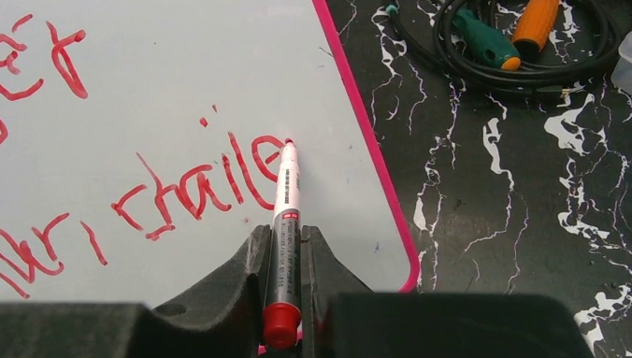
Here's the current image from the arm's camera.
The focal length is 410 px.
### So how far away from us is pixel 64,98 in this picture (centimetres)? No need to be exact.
roughly 20 cm

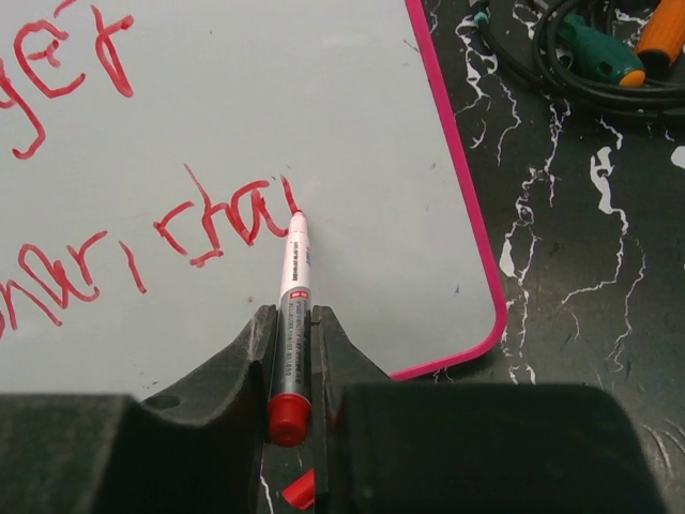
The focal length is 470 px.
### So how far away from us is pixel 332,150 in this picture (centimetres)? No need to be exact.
roughly 21 cm

